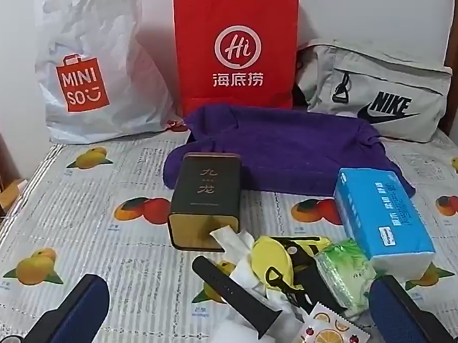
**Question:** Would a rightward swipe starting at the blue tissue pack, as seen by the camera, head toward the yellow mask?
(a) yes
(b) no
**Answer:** b

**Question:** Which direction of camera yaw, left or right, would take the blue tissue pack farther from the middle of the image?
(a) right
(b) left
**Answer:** b

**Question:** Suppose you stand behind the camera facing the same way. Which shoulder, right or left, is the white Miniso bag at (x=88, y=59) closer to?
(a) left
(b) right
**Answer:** a

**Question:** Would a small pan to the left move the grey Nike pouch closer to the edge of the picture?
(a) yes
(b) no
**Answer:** a

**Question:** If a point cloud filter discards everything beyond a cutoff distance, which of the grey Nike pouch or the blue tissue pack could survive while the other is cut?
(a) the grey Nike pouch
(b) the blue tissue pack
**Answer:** b

